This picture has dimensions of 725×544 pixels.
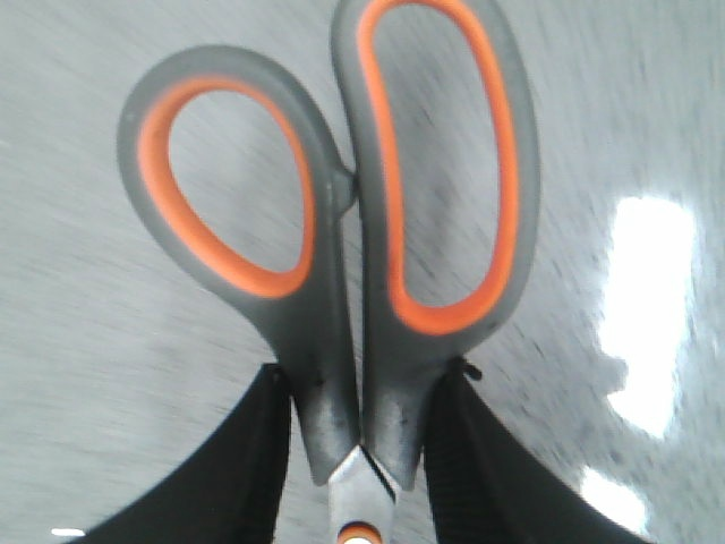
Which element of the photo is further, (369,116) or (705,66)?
(705,66)

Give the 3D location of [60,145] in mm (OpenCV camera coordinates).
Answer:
(-148, -51, 275)

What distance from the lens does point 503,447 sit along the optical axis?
8.3cm

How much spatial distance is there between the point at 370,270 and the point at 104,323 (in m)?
0.202

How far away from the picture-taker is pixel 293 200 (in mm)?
242

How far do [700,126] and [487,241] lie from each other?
0.275 feet

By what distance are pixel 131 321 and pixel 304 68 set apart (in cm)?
13.9

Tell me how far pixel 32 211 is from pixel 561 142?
0.248m

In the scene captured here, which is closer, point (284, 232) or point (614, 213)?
point (614, 213)

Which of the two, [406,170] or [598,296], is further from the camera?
[406,170]

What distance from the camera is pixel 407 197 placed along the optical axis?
0.228 metres

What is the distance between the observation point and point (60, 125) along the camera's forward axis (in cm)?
27.6

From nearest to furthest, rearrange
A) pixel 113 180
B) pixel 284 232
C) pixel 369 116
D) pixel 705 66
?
pixel 369 116 → pixel 705 66 → pixel 284 232 → pixel 113 180

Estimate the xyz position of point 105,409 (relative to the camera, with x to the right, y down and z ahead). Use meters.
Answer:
(-0.120, 0.075, 0.263)

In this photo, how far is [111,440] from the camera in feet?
0.858

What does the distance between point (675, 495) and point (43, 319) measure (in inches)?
11.05

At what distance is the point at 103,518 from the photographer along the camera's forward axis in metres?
0.261

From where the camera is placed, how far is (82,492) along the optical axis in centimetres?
26.5

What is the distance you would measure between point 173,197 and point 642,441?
182 millimetres

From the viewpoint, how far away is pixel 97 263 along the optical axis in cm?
26.7

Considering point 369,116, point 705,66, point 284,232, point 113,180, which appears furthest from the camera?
point 113,180

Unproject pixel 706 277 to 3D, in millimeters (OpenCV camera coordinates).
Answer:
(120, 10, 197)

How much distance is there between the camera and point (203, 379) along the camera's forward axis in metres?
0.249
